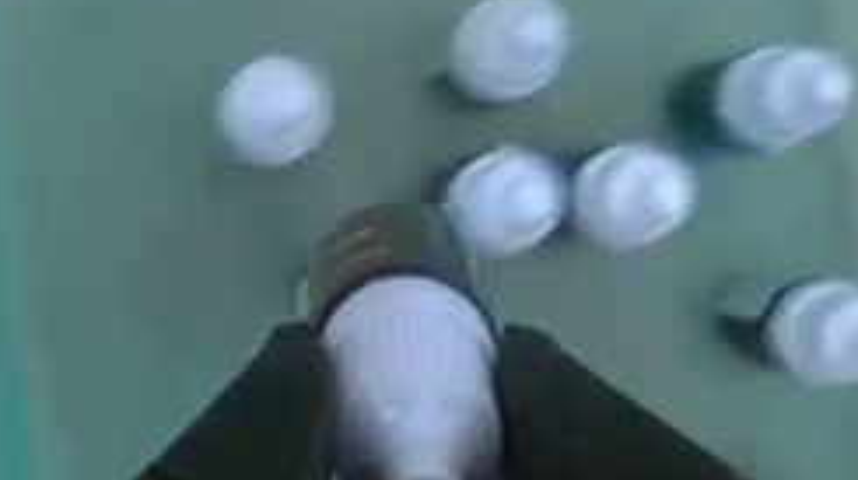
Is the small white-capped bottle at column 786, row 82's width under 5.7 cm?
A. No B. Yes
B. Yes
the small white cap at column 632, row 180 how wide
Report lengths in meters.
0.020 m
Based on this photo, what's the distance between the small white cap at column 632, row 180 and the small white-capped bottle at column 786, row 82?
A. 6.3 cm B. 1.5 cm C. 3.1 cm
C. 3.1 cm
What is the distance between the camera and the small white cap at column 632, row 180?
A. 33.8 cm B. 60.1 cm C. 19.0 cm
C. 19.0 cm
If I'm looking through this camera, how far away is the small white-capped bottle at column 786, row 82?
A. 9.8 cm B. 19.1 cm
B. 19.1 cm
